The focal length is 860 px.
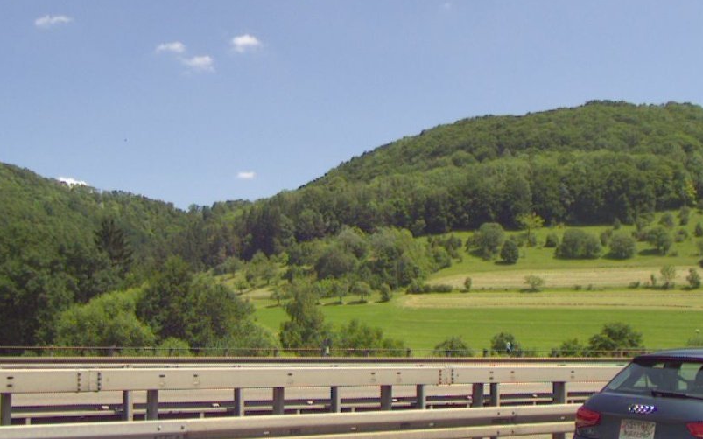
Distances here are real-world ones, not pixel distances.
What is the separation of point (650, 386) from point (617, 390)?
0.78 feet

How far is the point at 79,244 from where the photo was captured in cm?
7623

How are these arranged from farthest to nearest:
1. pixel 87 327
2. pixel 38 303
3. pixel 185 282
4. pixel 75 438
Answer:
pixel 38 303 > pixel 185 282 > pixel 87 327 > pixel 75 438

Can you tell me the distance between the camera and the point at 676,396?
22.2 feet

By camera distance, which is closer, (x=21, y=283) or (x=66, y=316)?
(x=66, y=316)

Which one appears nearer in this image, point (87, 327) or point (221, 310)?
point (87, 327)

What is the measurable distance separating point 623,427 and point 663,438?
0.30 metres

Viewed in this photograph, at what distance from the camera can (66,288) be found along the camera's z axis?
2783 inches

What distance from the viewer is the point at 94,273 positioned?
74.7m

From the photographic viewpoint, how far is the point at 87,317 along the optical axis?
63.0 m

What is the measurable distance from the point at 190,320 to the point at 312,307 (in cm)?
1055

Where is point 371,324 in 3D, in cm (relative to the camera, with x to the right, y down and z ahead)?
(164, 890, 7683)

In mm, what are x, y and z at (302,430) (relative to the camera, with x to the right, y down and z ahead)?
(-448, 1865, 7812)

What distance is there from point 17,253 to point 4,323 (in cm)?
627

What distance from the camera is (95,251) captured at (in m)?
76.7

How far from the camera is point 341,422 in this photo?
27.0 feet

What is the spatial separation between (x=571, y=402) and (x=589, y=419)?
24cm

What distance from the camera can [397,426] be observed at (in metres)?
8.52

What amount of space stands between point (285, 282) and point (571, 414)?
70.2 metres

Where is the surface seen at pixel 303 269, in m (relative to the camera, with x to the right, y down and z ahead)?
(-4.39, 4.25, 76.66)

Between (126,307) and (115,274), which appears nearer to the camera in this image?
(126,307)

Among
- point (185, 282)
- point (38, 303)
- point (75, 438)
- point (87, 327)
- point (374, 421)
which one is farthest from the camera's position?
point (38, 303)

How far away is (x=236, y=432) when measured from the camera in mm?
7326
